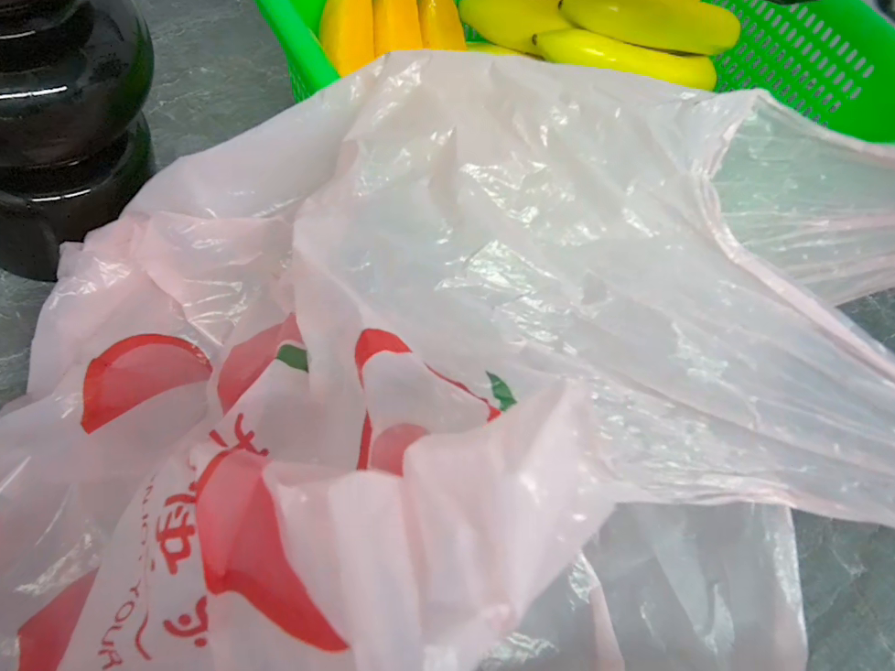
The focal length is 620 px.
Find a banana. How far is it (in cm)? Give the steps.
Location: (658, 22)
Endpoints: (563, 1), (737, 38)
Size in the image = √((737 - 563)² + (38 - 1)²) = 178 px
Actual size ≈ 11.6 cm
Distance = focal length · actual size / size in the image = 620 · 11.6 / 178 = 40.4 cm
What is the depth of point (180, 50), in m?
0.402
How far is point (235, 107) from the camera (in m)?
0.385
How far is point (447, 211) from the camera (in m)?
0.158
